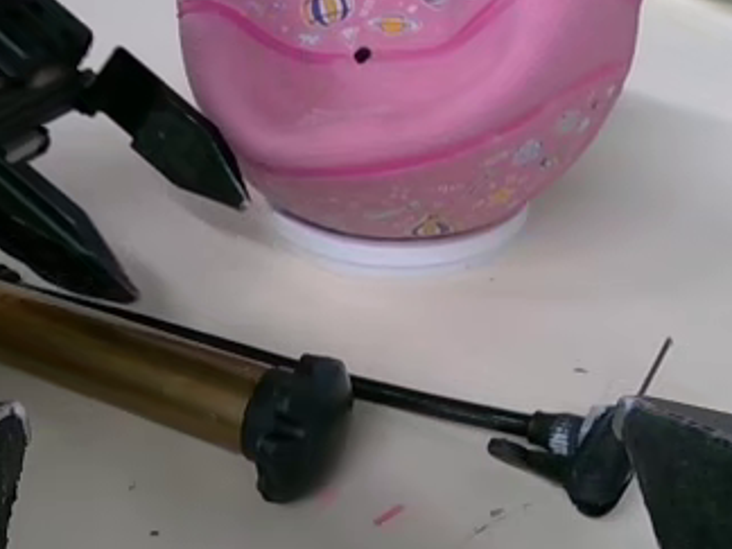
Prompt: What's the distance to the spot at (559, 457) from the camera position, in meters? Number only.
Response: 0.266

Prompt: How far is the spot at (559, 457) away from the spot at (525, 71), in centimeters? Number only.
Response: 12.5

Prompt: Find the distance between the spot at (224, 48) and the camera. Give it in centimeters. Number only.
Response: 32.8

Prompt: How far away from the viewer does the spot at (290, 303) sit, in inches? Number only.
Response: 13.5

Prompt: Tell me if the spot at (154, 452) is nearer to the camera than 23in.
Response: Yes

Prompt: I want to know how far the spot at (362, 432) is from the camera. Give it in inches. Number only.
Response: 11.3

